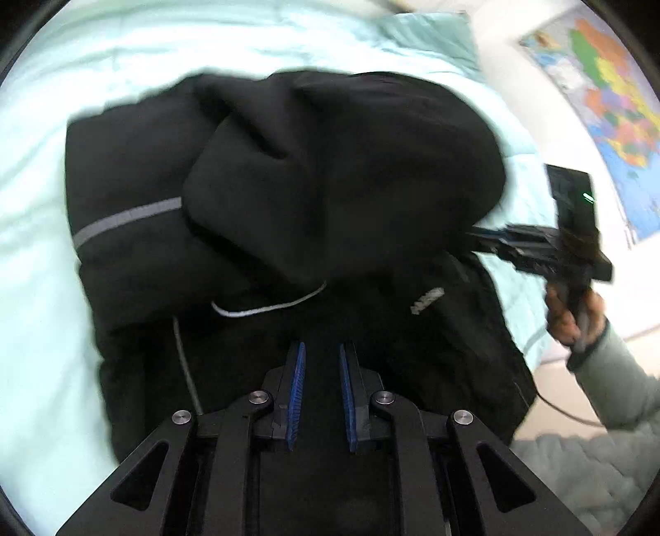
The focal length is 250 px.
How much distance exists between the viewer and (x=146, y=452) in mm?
47

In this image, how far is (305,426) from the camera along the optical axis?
0.484 ft

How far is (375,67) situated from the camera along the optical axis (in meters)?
0.482

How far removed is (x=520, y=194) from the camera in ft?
1.701

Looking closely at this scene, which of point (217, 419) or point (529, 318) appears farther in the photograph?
point (529, 318)

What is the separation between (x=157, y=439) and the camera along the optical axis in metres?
0.052

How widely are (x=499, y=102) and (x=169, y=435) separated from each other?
39.28 inches

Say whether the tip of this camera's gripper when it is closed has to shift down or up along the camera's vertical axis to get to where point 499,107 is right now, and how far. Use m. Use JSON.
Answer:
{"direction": "up", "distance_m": 0.580}

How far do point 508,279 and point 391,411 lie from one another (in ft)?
1.804

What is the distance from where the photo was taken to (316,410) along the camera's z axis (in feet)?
0.508

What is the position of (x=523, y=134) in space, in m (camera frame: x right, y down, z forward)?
(0.606, -0.452, 0.509)

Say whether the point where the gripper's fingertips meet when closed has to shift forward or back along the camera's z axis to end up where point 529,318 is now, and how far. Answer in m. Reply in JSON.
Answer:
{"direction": "forward", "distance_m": 0.366}

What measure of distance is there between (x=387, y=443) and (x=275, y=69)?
468 millimetres

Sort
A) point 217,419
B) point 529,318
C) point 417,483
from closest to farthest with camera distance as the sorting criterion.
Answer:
1. point 417,483
2. point 217,419
3. point 529,318

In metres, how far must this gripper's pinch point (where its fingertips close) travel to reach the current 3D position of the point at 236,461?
0.085

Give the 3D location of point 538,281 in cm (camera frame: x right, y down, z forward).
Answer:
(59.5, 0.1, 53.5)

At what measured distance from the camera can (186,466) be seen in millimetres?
48

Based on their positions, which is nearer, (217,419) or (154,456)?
(154,456)

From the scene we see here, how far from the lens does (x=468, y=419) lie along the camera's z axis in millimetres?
61

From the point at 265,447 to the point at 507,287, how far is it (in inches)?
22.36

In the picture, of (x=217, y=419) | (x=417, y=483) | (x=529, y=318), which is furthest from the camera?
(x=529, y=318)

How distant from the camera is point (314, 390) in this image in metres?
0.160

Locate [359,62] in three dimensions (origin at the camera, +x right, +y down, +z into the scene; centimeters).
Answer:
(8.2, -54.1, 45.4)

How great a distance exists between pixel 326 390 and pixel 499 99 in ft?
3.193

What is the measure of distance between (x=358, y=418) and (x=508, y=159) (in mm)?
777

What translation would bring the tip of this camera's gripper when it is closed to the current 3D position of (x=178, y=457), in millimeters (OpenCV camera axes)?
(-39, 12, -83)

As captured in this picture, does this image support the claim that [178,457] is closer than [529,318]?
Yes
